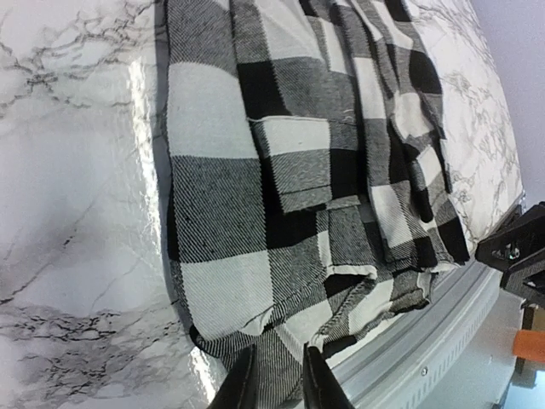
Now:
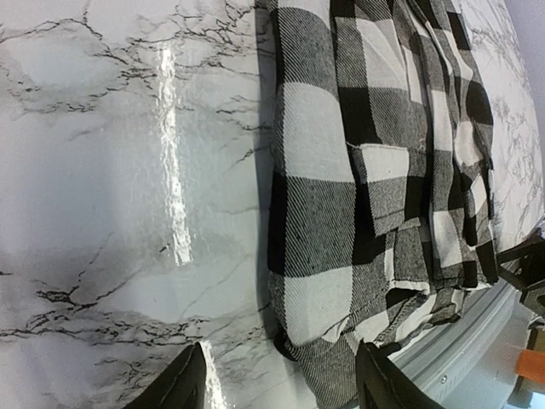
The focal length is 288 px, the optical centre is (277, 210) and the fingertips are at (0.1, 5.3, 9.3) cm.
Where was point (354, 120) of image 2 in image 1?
[256, 94]
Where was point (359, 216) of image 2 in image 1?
[268, 194]
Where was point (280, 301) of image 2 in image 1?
[180, 289]
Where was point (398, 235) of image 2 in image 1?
[331, 216]
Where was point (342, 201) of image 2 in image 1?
[244, 179]
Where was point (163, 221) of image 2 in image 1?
[65, 215]
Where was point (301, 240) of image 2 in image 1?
[191, 222]
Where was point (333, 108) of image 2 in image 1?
[225, 83]
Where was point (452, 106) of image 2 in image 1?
[386, 74]
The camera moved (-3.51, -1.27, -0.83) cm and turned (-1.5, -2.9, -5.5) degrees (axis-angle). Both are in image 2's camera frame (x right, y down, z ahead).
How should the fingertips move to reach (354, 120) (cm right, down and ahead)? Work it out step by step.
Same point in image 1: (256, 94)
Lens distortion: small
Corrected for the turn = (256, 94) rotated by (1.5, 2.9, 5.5) degrees = (282, 85)
Shift in x = 282 − 354 = -72 px
Pixels from centre = 282 − 277 = 5 px
Depth = (focal length × move right − pixels from centre × move ahead) ÷ shift = (288 × (-3.51) − 5 × (-0.83)) ÷ (-72) = (-1010.88 − (-4.15)) ÷ (-72) = -1006.73 ÷ (-72) = 14.0 cm
Right of the camera ≈ 4.0 cm
Down from the camera ≈ -4.6 cm
Offset = (right, down, depth) − fingertips = (4.0, -4.6, 14.0) − (0.1, 5.3, 9.3) = (3.9, -9.9, 4.7) cm
If I closed now, would that point be between the fingertips? no
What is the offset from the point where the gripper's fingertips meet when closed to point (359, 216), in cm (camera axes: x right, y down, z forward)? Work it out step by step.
Same point in image 1: (268, 194)
Lens distortion: small
Corrected for the turn = (268, 194) rotated by (1.5, 2.9, 5.5) degrees = (284, 186)
Shift in x = 284 − 359 = -75 px
Pixels from centre = 284 − 277 = 7 px
Depth = (focal length × move right − pixels from centre × move ahead) ÷ shift = (288 × (-3.51) − 7 × (-0.83)) ÷ (-75) = (-1010.88 − (-5.81)) ÷ (-75) = -1005.07 ÷ (-75) = 13.4 cm
Right of the camera = (x − centre x) × depth ÷ focal length = (359 − 277) × 13.4 ÷ 288 = 3.8 cm
Down from the camera = (y − centre y) × depth ÷ focal length = (216 − 210) × 13.4 ÷ 288 = 0.3 cm
Offset = (right, down, depth) − fingertips = (3.8, 0.3, 13.4) − (0.1, 5.3, 9.3) = (3.7, -5.0, 4.1) cm
If I closed now, would that point be between the fingertips? no
